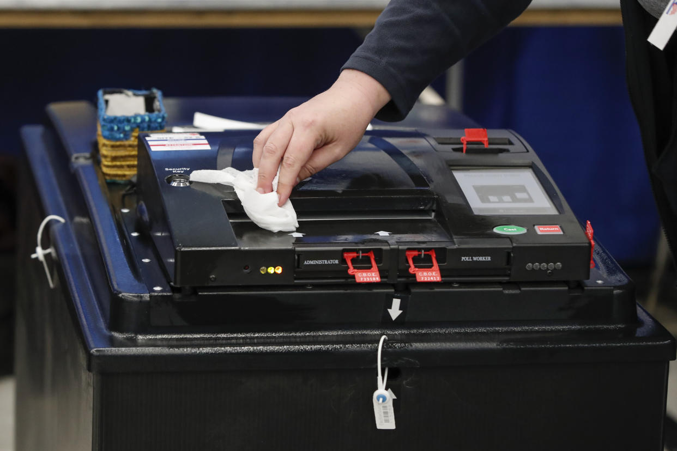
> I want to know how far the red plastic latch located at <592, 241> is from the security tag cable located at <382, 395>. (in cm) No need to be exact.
26 cm
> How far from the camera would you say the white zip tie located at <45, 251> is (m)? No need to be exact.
1.54 m
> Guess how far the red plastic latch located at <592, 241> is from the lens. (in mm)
1403 mm
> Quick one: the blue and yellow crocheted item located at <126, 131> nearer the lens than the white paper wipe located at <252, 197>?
no
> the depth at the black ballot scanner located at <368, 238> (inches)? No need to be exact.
53 in
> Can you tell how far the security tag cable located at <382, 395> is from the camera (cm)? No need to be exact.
132 cm
